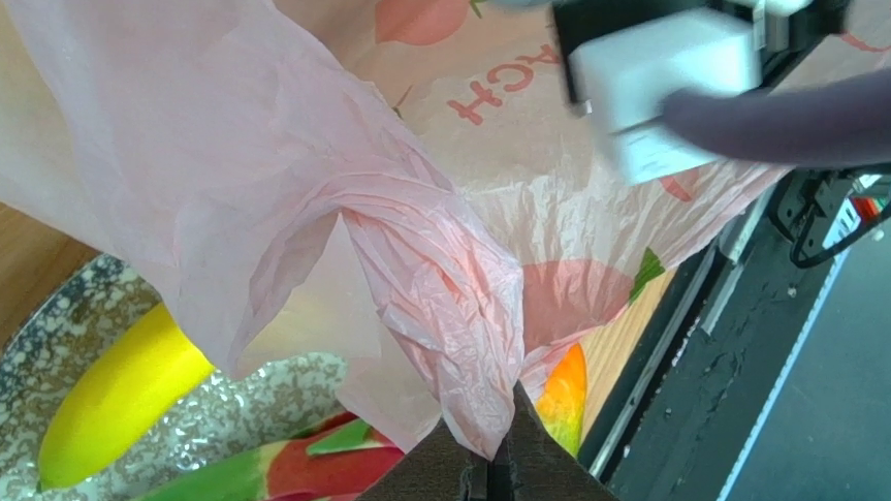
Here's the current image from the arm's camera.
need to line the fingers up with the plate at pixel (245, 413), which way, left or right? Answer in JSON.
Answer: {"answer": "left"}
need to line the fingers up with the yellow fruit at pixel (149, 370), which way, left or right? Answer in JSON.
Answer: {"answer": "left"}
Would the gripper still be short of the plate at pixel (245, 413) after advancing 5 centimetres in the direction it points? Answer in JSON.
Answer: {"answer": true}
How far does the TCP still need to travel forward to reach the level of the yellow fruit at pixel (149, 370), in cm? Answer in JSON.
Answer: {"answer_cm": 5.9}
